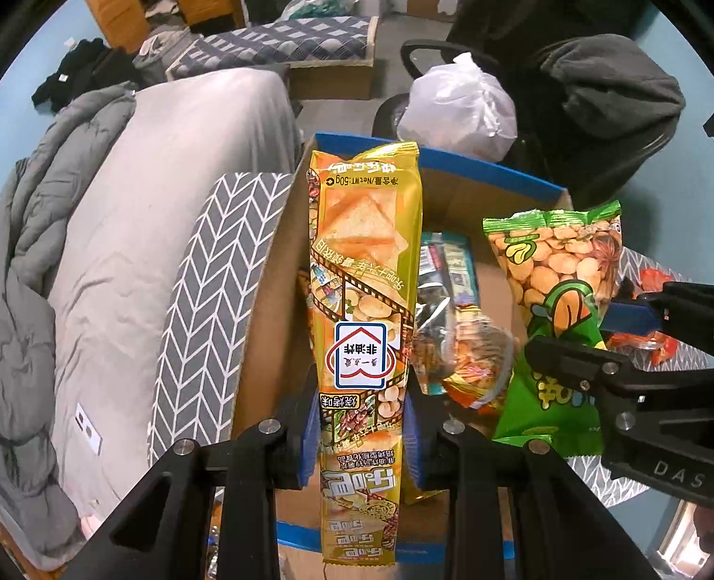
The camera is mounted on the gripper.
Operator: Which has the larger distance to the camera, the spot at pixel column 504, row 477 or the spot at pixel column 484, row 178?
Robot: Farther: the spot at pixel column 484, row 178
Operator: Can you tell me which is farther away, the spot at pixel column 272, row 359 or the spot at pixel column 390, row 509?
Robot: I think the spot at pixel column 272, row 359.
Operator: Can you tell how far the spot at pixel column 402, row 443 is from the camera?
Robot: Estimated at 9.7 cm.
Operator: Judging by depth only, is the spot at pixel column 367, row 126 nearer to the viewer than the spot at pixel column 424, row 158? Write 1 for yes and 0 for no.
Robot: 0
